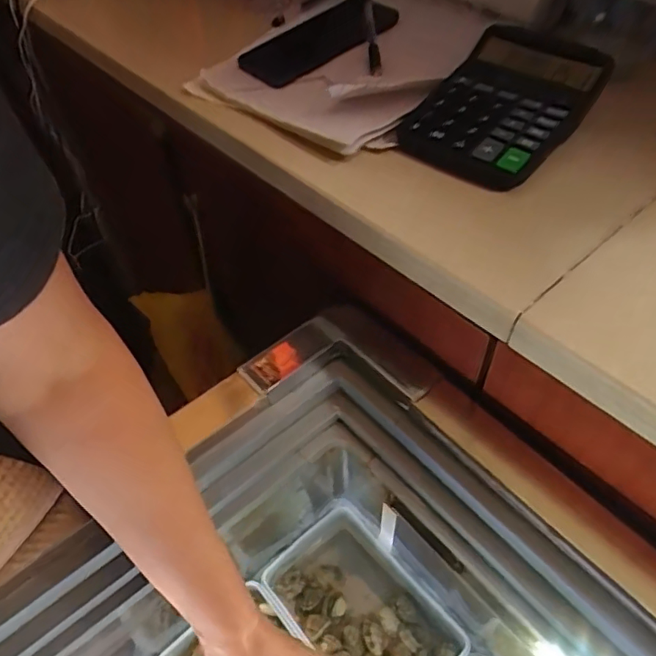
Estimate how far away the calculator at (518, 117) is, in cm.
46.6
